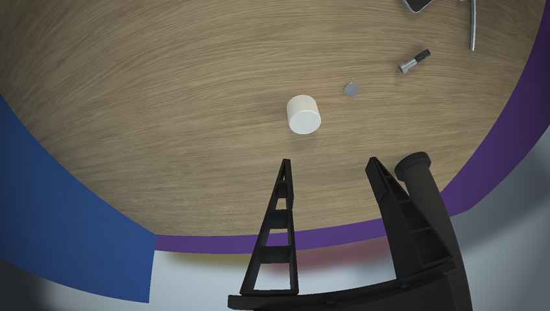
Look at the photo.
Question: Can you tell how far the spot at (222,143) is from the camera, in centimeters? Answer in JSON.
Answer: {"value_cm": 32.8}

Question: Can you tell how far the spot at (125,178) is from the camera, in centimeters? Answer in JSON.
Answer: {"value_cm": 40.1}

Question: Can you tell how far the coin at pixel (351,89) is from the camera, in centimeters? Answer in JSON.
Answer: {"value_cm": 25.3}

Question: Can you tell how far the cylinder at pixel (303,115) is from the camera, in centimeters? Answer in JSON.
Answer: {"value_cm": 24.6}

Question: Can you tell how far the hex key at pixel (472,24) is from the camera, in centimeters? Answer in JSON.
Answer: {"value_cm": 15.0}

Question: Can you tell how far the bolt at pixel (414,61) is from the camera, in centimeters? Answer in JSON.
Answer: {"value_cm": 20.4}

